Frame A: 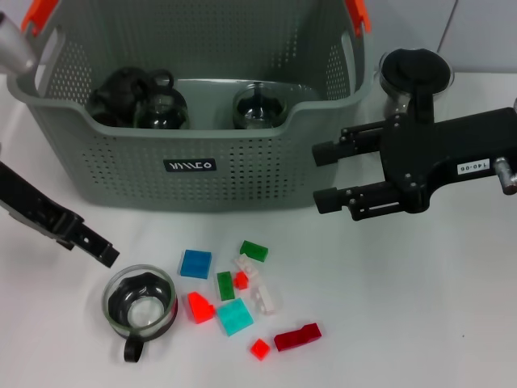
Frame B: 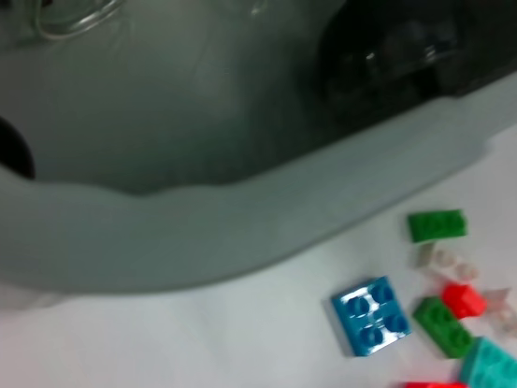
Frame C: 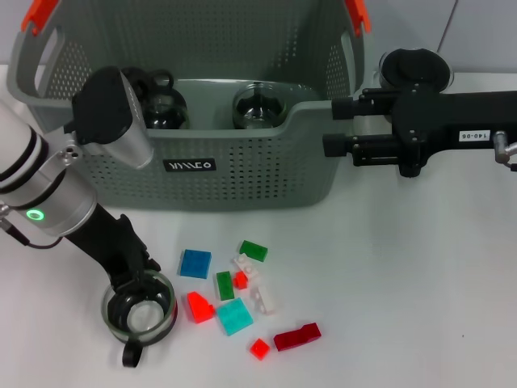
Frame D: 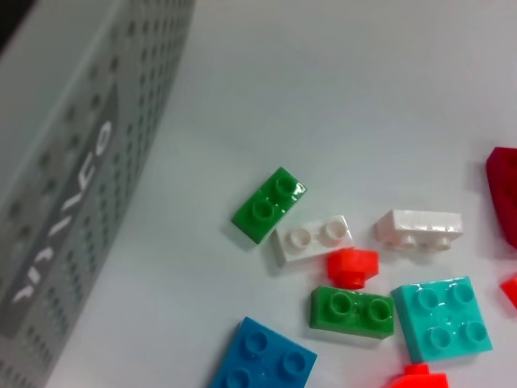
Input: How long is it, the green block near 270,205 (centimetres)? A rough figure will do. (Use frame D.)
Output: 3 cm
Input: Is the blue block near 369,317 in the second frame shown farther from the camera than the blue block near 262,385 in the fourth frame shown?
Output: Yes
